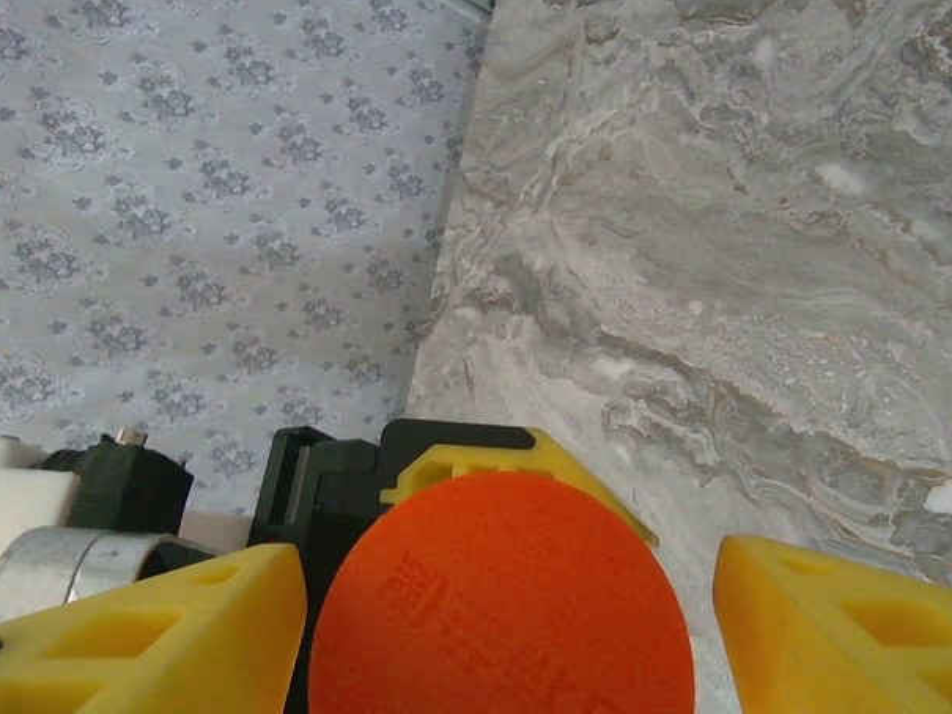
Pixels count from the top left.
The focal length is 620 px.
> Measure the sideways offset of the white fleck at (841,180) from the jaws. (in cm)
19.2 cm right
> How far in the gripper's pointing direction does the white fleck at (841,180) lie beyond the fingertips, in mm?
282 mm
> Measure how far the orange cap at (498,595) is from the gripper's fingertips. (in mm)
15 mm
